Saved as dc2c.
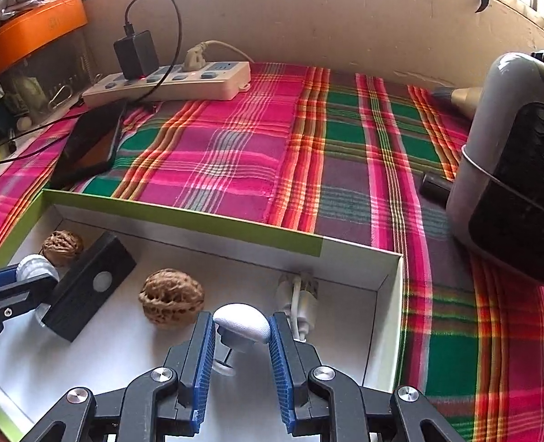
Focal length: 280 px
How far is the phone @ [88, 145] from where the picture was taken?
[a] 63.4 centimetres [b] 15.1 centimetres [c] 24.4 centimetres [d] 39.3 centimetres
[c]
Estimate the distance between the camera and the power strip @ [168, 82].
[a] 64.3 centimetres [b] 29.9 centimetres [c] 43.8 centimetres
[b]
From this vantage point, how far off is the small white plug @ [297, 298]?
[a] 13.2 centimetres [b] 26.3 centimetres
[a]
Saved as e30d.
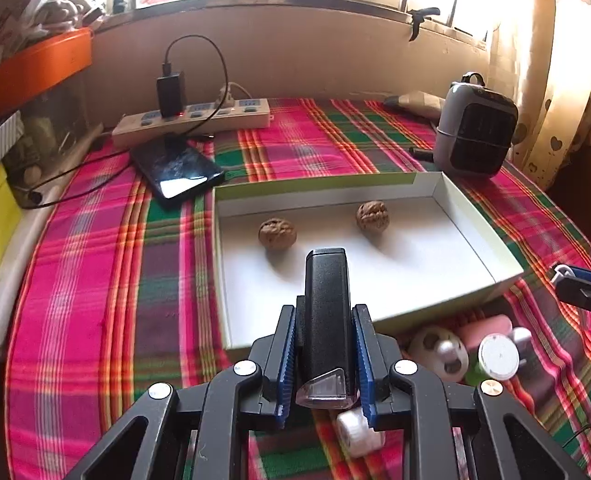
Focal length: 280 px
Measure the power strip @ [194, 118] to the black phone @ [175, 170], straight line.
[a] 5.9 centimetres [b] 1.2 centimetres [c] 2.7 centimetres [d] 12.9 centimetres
[d]
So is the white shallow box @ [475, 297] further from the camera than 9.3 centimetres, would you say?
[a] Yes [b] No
[a]
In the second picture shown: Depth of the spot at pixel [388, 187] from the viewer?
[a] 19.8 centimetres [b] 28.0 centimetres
[b]
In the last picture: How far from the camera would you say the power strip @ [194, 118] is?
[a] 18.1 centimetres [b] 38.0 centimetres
[b]
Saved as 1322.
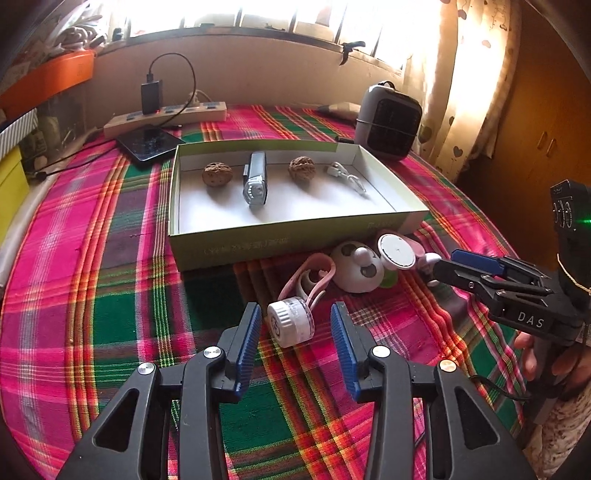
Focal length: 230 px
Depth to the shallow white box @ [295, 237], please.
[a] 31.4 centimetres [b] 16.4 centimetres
[b]
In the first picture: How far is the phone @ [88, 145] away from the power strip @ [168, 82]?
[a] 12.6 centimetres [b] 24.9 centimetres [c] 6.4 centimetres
[a]
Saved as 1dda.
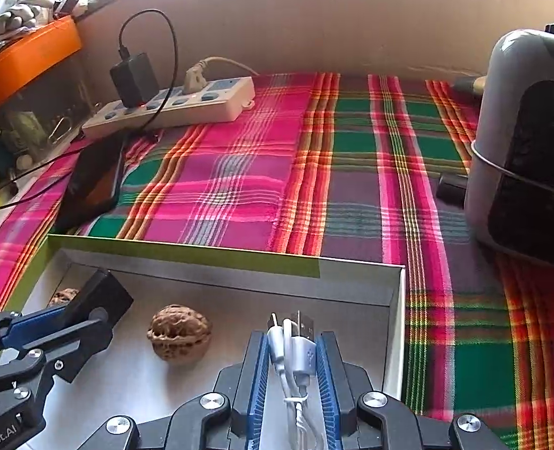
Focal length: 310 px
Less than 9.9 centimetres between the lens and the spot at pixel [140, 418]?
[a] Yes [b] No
[b]
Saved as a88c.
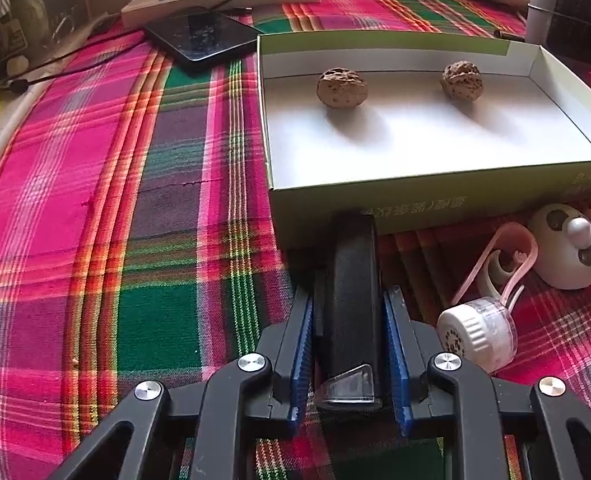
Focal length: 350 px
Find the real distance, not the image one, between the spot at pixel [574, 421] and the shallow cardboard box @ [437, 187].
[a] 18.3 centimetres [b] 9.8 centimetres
[b]
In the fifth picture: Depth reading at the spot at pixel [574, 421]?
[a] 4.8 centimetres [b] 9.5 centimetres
[a]
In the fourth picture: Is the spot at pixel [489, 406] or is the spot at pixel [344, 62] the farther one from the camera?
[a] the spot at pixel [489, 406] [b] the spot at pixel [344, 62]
[b]
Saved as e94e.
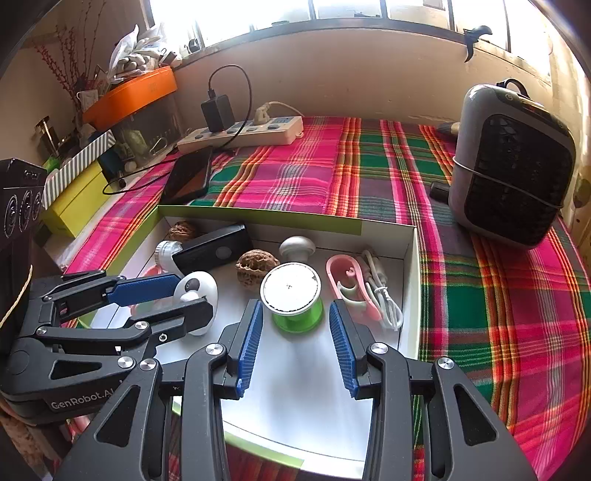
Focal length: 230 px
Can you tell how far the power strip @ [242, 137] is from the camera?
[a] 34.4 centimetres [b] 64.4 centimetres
[a]
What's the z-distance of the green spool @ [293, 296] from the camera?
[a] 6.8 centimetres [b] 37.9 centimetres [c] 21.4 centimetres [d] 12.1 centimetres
[d]
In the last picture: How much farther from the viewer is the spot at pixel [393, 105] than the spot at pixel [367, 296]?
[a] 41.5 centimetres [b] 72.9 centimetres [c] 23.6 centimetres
[c]
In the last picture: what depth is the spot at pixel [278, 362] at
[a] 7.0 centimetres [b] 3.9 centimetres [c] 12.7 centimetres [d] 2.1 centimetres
[c]
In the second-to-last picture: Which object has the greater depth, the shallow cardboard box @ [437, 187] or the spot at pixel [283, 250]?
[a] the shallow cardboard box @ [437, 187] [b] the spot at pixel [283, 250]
[b]
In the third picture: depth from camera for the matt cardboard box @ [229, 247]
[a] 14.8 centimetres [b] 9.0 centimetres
[a]
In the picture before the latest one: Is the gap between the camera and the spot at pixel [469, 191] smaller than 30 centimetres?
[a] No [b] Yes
[b]
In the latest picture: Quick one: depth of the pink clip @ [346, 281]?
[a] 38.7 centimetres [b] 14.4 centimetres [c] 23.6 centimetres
[b]
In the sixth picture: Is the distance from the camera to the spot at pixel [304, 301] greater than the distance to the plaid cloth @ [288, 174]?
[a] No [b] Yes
[a]
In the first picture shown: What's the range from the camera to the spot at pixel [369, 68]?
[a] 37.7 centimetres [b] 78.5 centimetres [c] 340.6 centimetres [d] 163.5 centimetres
[a]
